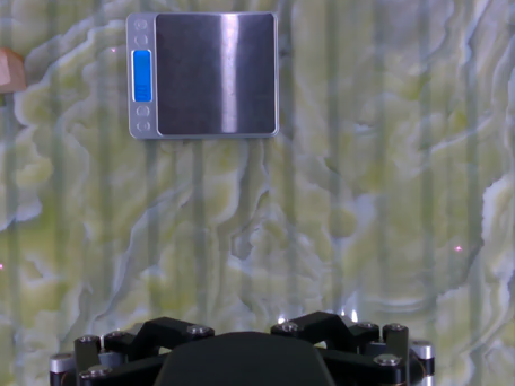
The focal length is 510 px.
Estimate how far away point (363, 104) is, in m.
0.45
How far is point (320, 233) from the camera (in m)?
0.45
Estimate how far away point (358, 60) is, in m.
0.45
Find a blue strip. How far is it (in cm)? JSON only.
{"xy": [142, 54], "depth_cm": 43.2}
